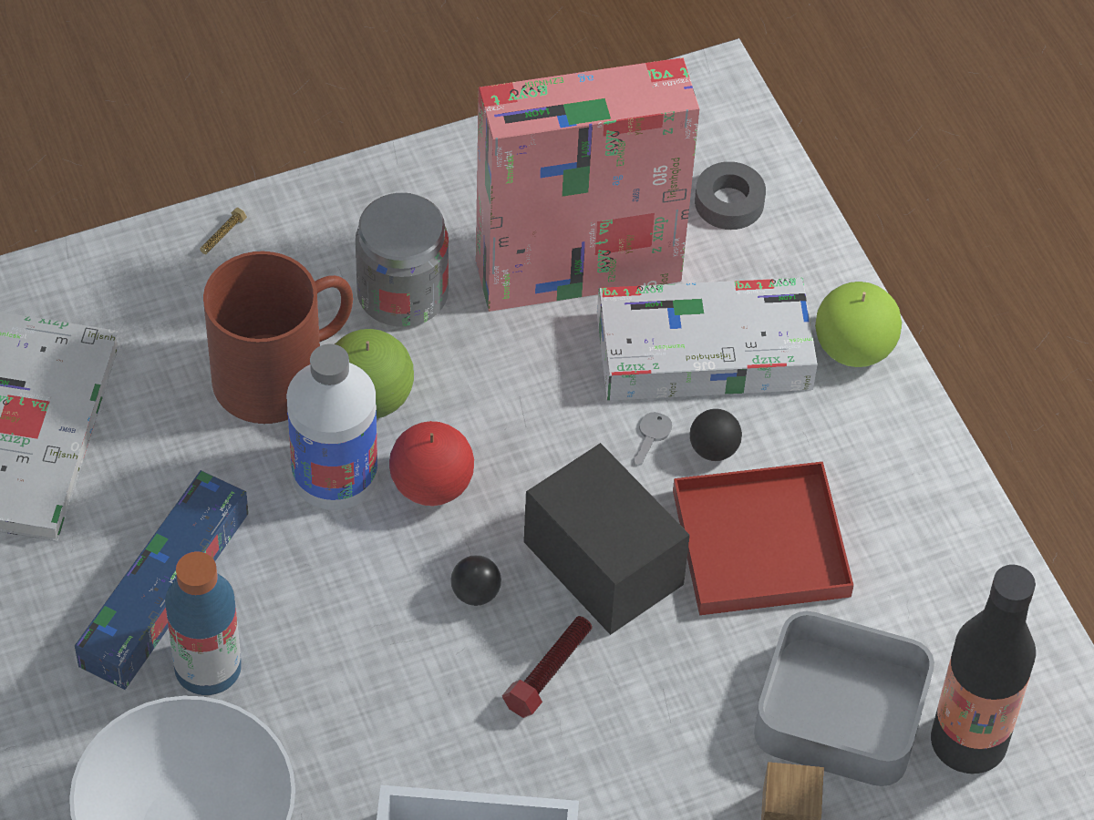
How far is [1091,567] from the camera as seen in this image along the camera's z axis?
137.17 inches

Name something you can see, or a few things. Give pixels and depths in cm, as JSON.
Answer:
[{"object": "bottle", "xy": [986, 677], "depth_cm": 228.8}, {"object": "jar", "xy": [402, 260], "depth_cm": 255.4}]

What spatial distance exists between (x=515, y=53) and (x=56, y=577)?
61.62 inches

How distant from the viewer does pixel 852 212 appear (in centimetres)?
376.3

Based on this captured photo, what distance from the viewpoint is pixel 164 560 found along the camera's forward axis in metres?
2.45

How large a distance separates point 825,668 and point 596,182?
0.43m

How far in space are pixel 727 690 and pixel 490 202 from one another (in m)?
0.44

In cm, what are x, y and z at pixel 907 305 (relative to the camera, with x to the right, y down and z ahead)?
(42.5, -12.3, 368.5)

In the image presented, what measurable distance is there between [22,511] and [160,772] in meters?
0.26

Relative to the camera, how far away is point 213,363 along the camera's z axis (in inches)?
99.96

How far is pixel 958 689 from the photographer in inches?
91.39

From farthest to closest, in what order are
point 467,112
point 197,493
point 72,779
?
point 467,112
point 197,493
point 72,779

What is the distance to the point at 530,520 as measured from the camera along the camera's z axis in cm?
247.5

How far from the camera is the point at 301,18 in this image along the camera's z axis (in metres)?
3.92

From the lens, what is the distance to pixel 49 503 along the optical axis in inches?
98.36

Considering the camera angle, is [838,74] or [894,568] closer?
[894,568]

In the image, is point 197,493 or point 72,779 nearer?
point 72,779

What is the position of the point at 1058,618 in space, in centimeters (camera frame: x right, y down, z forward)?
(40.7, 16.5, 248.5)
